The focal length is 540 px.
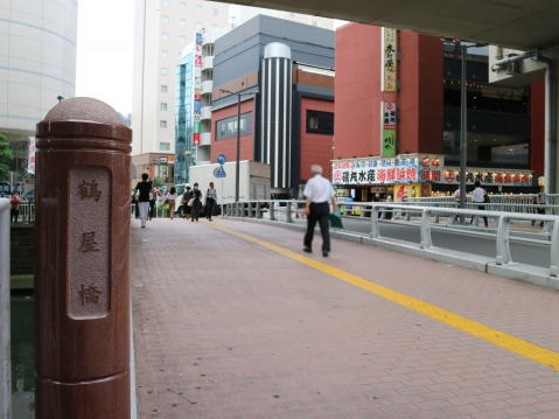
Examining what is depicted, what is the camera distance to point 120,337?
8.35 ft

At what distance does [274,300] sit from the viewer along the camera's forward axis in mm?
6527

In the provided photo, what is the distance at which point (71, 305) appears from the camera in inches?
95.7

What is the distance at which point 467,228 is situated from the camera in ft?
46.0

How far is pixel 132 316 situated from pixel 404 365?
2818mm

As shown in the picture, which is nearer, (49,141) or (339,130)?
(49,141)

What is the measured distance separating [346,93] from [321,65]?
19.3 m

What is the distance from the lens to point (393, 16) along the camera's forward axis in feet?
51.2

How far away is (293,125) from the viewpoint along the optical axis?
179ft

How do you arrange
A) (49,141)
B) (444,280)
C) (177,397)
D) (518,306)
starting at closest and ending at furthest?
(49,141)
(177,397)
(518,306)
(444,280)

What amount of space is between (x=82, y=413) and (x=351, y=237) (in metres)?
11.2

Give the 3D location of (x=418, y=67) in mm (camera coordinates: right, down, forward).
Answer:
(8965, -9196, 35223)

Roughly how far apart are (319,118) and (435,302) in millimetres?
51138

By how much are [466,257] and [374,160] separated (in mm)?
29107

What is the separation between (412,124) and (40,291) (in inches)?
1395

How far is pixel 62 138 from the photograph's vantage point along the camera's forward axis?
2403 mm

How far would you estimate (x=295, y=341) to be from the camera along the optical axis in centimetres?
488

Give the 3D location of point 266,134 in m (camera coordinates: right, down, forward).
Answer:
(-1.26, -7.32, 53.27)

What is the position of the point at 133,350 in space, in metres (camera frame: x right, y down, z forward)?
(-1.19, 1.15, 4.42)

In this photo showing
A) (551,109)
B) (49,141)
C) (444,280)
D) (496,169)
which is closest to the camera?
(49,141)

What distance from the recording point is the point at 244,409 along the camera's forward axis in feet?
11.2

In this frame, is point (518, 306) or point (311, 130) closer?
point (518, 306)

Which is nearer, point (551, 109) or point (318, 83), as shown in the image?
point (551, 109)
